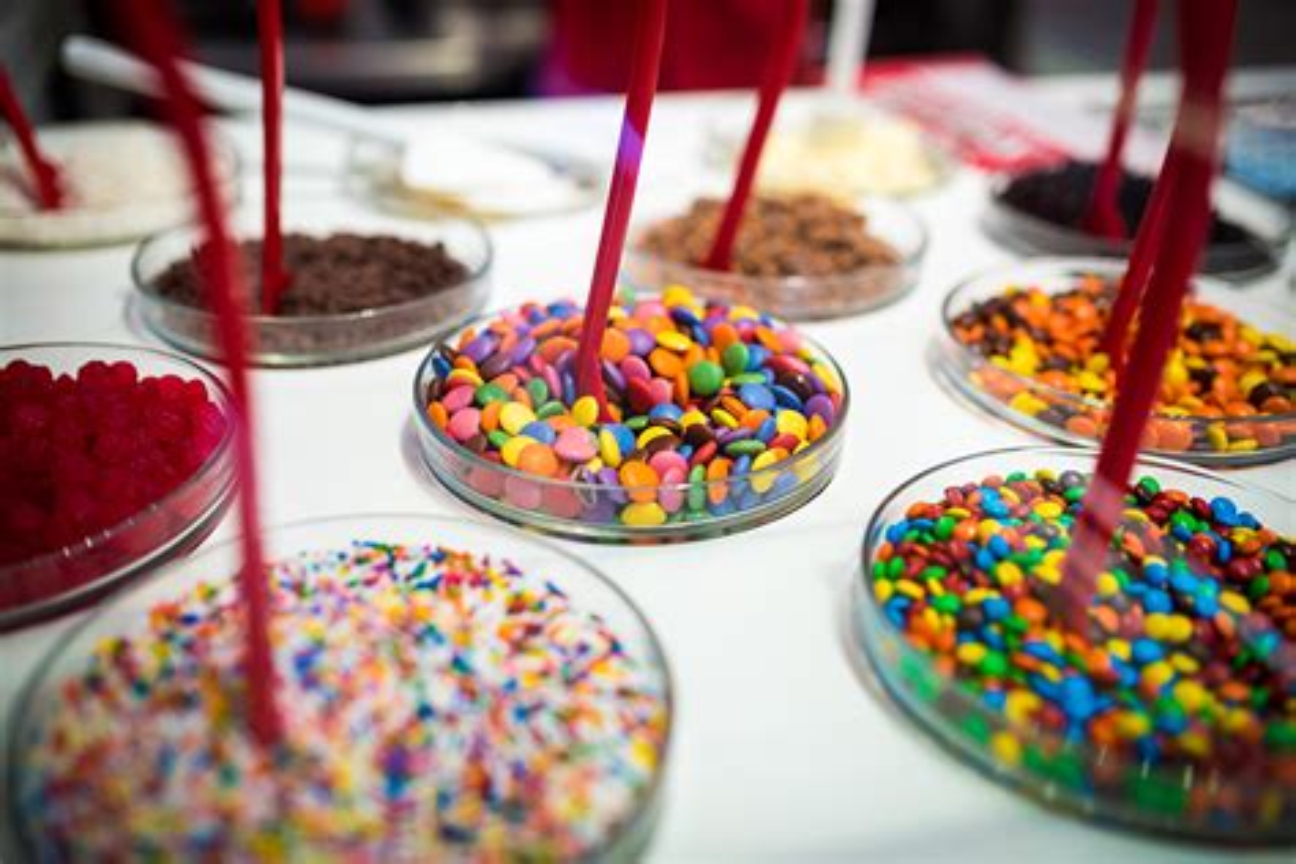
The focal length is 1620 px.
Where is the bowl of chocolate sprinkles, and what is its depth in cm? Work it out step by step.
Location: (324, 288)
Edges: (135, 296), (488, 274)
Size in the image = sqrt((488 - 135)**2 + (296 - 274)**2) = 354 px
Physical size ~ 14.9 cm
Depth = focal length * physical size / size in the image = 1620 * 14.9 / 354 = 68.2 cm
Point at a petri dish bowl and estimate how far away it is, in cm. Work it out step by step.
Location: (616, 496)
Edges: (425, 463), (818, 490)
Size in the image = sqrt((818 - 425)**2 + (490 - 463)**2) = 394 px
Physical size ~ 13.6 cm
Depth = focal length * physical size / size in the image = 1620 * 13.6 / 394 = 55.9 cm
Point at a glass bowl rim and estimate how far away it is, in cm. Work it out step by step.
Location: (589, 485)
Edges: (414, 408), (840, 436)
Size in the image = sqrt((840 - 414)**2 + (436 - 408)**2) = 427 px
Physical size ~ 15.3 cm
Depth = focal length * physical size / size in the image = 1620 * 15.3 / 427 = 58.0 cm
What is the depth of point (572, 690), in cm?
47.8
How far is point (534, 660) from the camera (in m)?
0.486
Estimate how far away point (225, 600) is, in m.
0.503
